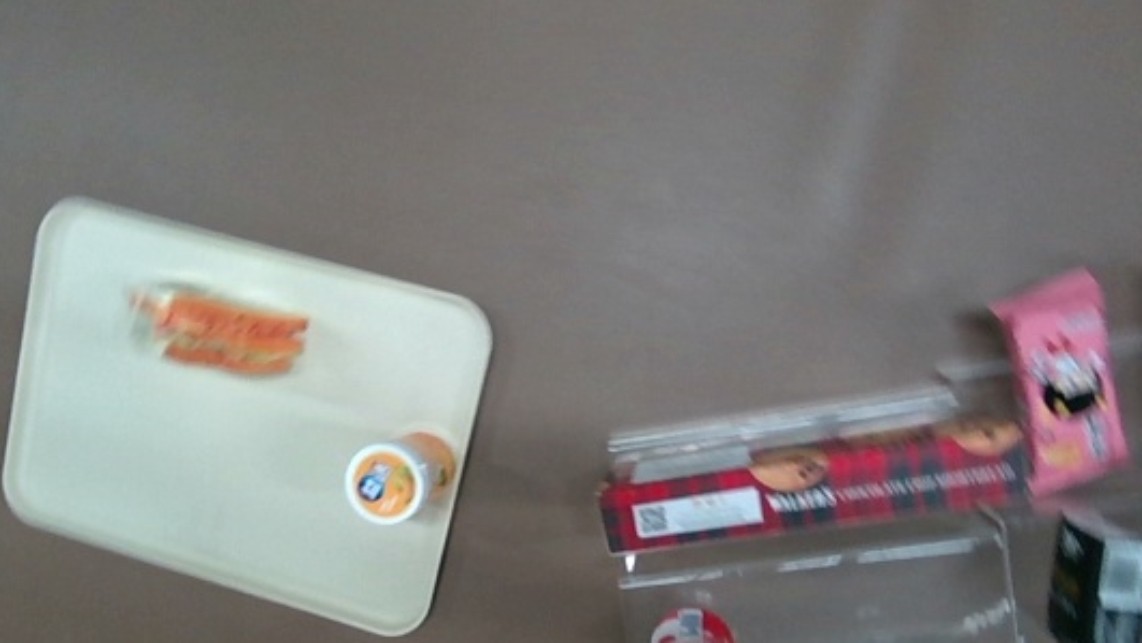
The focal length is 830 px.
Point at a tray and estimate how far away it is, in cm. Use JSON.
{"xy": [203, 474], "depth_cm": 66.2}
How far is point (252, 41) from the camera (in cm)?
61.7
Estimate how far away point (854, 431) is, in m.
0.55
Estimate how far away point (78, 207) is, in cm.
65.6
